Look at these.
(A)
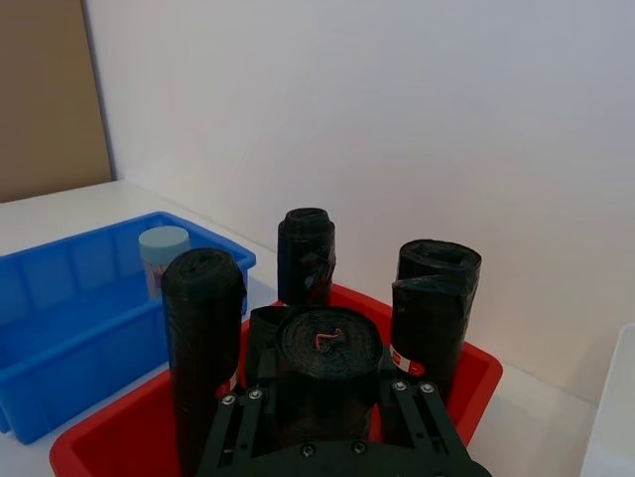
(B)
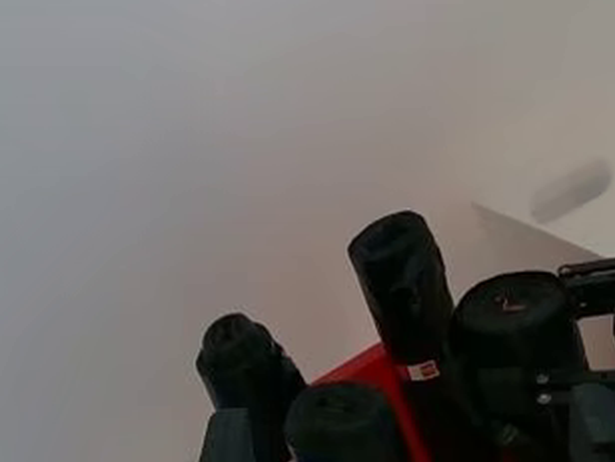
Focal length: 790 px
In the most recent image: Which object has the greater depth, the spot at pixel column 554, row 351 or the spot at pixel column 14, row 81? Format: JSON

{"answer": "spot at pixel column 14, row 81"}

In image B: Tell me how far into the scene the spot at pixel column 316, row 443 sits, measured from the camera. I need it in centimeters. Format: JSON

{"answer_cm": 28.5}

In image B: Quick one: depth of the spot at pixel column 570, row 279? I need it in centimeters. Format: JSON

{"answer_cm": 32.3}

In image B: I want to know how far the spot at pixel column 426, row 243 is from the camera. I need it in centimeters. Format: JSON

{"answer_cm": 40.4}

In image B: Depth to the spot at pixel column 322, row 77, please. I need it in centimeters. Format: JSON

{"answer_cm": 53.7}

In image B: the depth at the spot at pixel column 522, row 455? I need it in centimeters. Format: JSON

{"answer_cm": 32.6}

